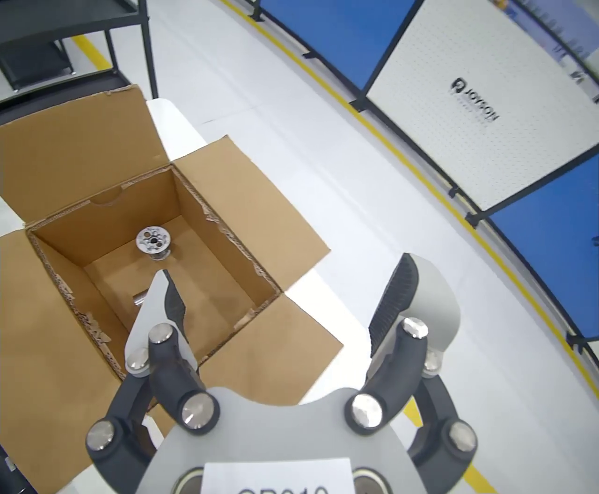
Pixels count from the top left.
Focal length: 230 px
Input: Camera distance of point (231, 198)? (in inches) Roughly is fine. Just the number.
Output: 15
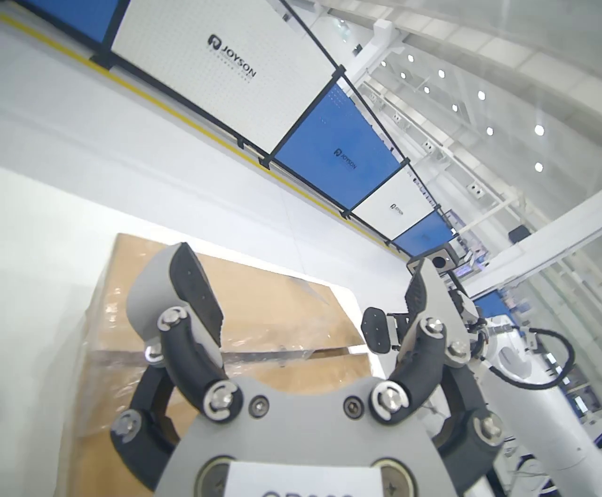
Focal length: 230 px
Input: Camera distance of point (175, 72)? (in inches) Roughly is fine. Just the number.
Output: 64
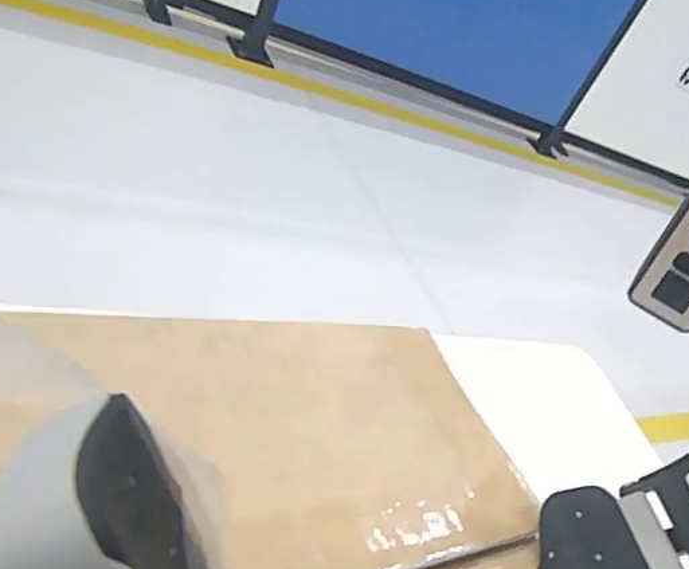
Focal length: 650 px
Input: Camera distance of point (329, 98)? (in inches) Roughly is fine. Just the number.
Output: 96
